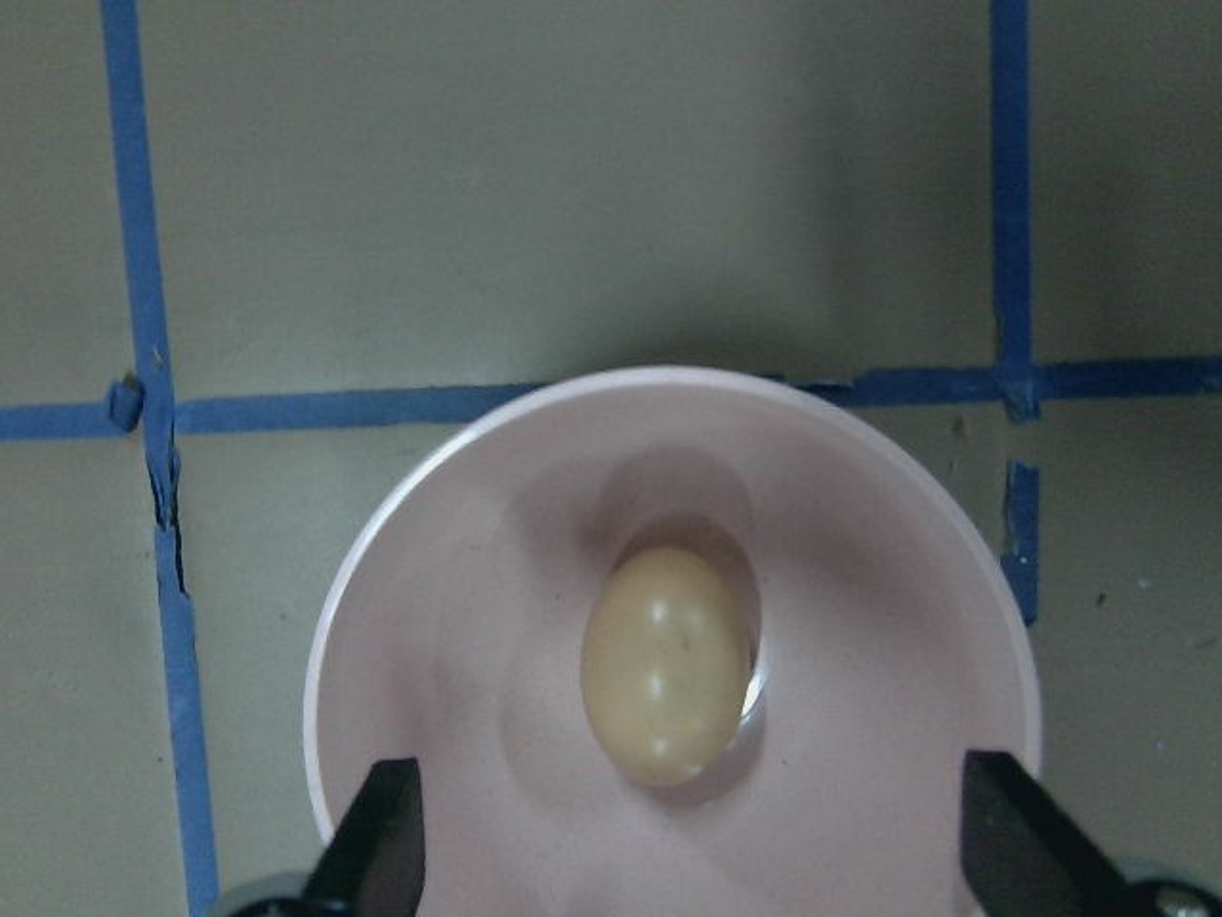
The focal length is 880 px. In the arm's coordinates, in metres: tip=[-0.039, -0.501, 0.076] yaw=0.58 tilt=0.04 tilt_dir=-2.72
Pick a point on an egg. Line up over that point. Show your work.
Egg: pixel (669, 640)
Spot straight below the gripper: (678, 698)
Gap right in the image ≈ -0.001 m
Gap up in the image ≈ 0.011 m
Image right, in the arm's axes = (cos(yaw), sin(yaw)) = (cos(0.58), sin(0.58)) = (0.836, 0.548)
Image up, in the arm's axes = (-sin(yaw), cos(yaw)) = (-0.548, 0.836)
Move = gap right × image right + gap up × image up = -0.001 × (0.836, 0.548) + 0.011 × (-0.548, 0.836) = (-0.007, 0.009) m
Target = tip + move = (-0.039, -0.501) + (-0.007, 0.009) = (-0.046, -0.492) m
Distance to move = √((-0.007)² + 0.009²) = 0.011 m
Already lined up (within 0.02 m)? 0.011 < 0.02, so yes
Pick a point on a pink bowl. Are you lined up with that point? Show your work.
Pink bowl: pixel (892, 660)
Spot straight below the gripper: (678, 698)
Gap right in the image ≈ 0.051 m
Gap up in the image ≈ 0.005 m
Image right, in the arm's axes = (cos(yaw), sin(yaw)) = (cos(0.58), sin(0.58)) = (0.836, 0.548)
Image up, in the arm's axes = (-sin(yaw), cos(yaw)) = (-0.548, 0.836)
Move = gap right × image right + gap up × image up = 0.051 × (0.836, 0.548) + 0.005 × (-0.548, 0.836) = (0.040, 0.032) m
Target = tip + move = (-0.039, -0.501) + (0.040, 0.032) = (0.001, -0.469) m
Distance to move = √(0.040² + 0.032²) = 0.051 m
Lined up (within 0.02 m)? 0.051 ≥ 0.02, so no
